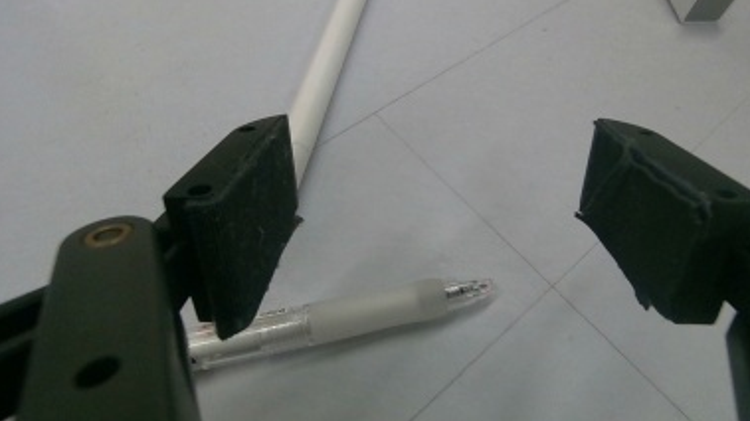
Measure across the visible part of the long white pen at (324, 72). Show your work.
Physical size: about 1.3 cm
Edge pixels: (309, 66), (338, 77)
Apparent size = sqrt((338 - 309)^2 + (77 - 66)^2) = 31 px
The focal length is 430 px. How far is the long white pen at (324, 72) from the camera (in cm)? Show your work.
Distance = focal length * physical size / apparent size = 430 * 1.3 / 31 = 18.0 cm
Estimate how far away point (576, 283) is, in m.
0.14
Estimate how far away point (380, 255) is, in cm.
13.9
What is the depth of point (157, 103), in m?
0.17
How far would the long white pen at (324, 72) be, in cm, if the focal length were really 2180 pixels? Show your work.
Distance = focal length * physical size / apparent size = 2180 * 1.3 / 31 = 91.4 cm
